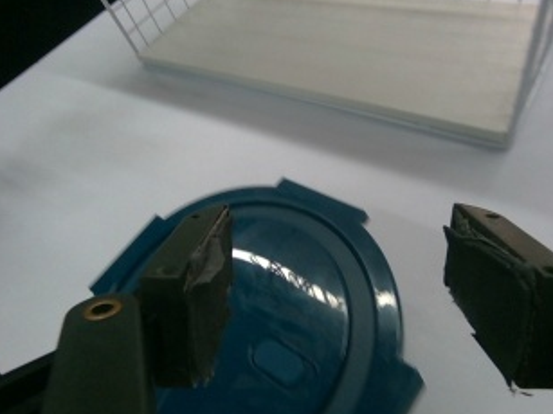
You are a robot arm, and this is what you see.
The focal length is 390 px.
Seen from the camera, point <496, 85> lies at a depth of 27.3 cm.
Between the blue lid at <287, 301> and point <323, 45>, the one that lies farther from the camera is point <323, 45>.
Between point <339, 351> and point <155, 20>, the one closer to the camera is point <339, 351>.
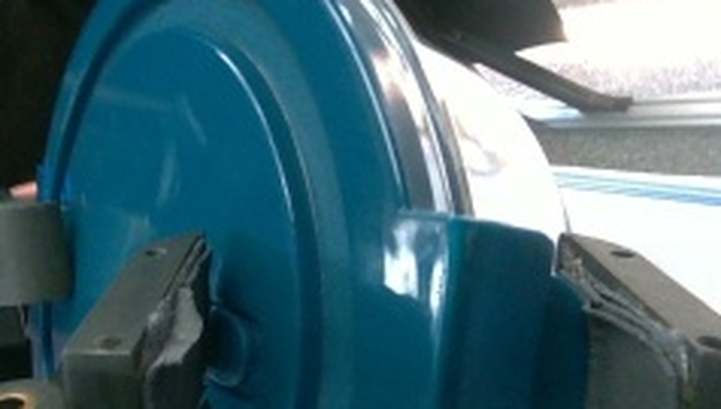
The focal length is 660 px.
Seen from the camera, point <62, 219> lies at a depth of 17.7 cm.
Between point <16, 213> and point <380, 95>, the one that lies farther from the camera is point <16, 213>.
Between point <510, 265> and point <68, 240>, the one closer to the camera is point <510, 265>.
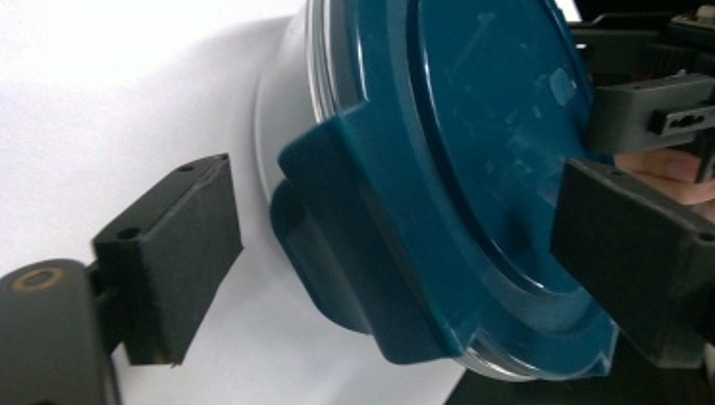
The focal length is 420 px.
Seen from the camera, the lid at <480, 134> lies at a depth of 10.0 cm.
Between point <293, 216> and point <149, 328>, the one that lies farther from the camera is point <293, 216>.
